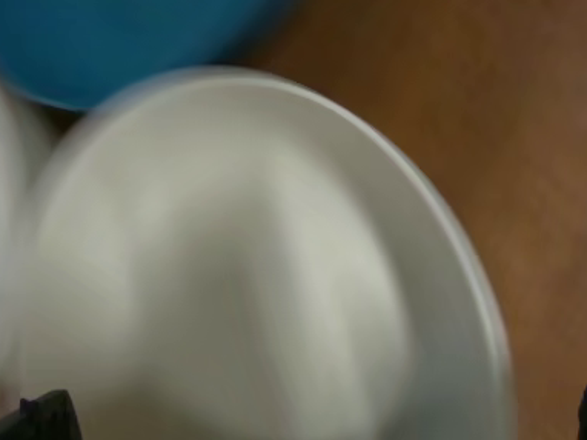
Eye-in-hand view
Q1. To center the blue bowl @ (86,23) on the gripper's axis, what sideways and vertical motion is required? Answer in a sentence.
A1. Move the gripper 11.6 cm left and 6.4 cm up.

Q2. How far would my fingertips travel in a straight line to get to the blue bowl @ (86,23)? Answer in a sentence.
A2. I'd put it at 23.7 cm.

